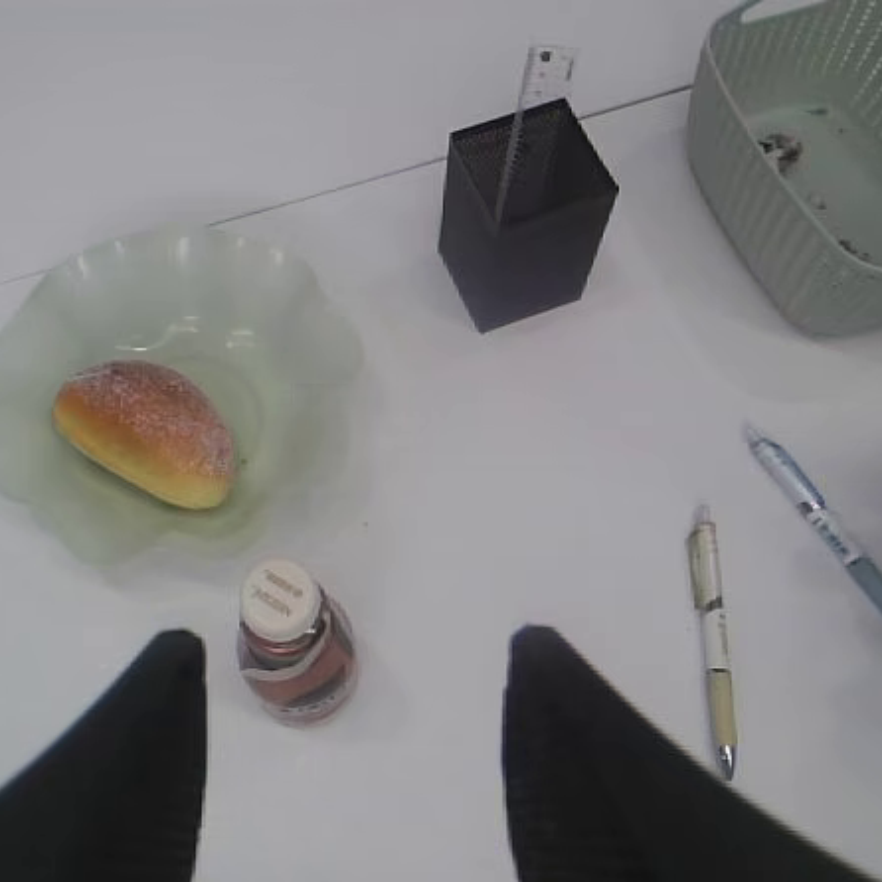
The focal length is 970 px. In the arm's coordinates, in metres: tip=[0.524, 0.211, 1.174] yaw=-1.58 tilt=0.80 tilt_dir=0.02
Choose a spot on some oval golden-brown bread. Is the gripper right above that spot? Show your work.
Oval golden-brown bread: pixel (141, 420)
Going straight down, the gripper lands at: (367, 847)
Error right in the picture: about -0.123 m
Error up in the picture: about 0.212 m
Picture right, in the arm's axes = (cos(yaw), sin(yaw)) = (cos(-1.58), sin(-1.58)) = (-0.009, -1.000)
Picture up, in the arm's axes = (-sin(yaw), cos(yaw)) = (1.000, -0.009)
Move = error right * picture right + error up * picture up = -0.123 * (-0.009, -1.000) + 0.212 * (1.000, -0.009) = (0.213, 0.121) m
Goal = tip + move = (0.524, 0.211) + (0.213, 0.121) = (0.737, 0.332) m
Distance to move = sqrt(0.213^2 + 0.121^2) = 0.245 m
Lined up (within 0.02 m)? 0.245 >= 0.02, so no
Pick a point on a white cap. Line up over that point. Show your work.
White cap: pixel (281, 598)
Going straight down, the gripper lands at: (367, 847)
Error right in the picture: about -0.033 m
Error up in the picture: about 0.084 m
Picture right, in the arm's axes = (cos(yaw), sin(yaw)) = (cos(-1.58), sin(-1.58)) = (-0.009, -1.000)
Picture up, in the arm's axes = (-sin(yaw), cos(yaw)) = (1.000, -0.009)
Move = error right * picture right + error up * picture up = -0.033 * (-0.009, -1.000) + 0.084 * (1.000, -0.009) = (0.084, 0.032) m
Goal = tip + move = (0.524, 0.211) + (0.084, 0.032) = (0.608, 0.243) m
Distance to move = sqrt(0.084^2 + 0.032^2) = 0.090 m
Lined up before the move (within 0.02 m)? 0.090 >= 0.02, so no
